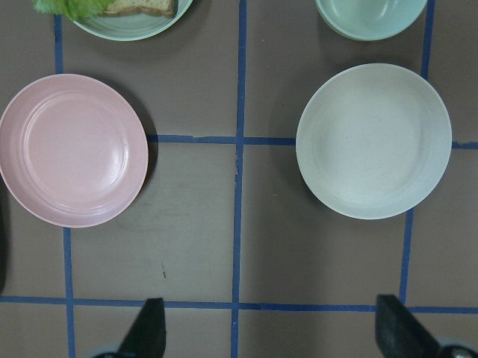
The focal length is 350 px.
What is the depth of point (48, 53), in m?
0.462
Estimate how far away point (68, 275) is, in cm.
50.3
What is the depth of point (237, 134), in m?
0.474
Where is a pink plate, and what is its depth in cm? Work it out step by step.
Location: (73, 145)
Opposite edges: (73, 74), (73, 227)
Size in pixels = 227 − 74 = 153 px
Actual size ≈ 20.2 cm
Distance from the camera = focal length × actual size / size in pixels = 350 × 20.2 / 153 = 46.2 cm
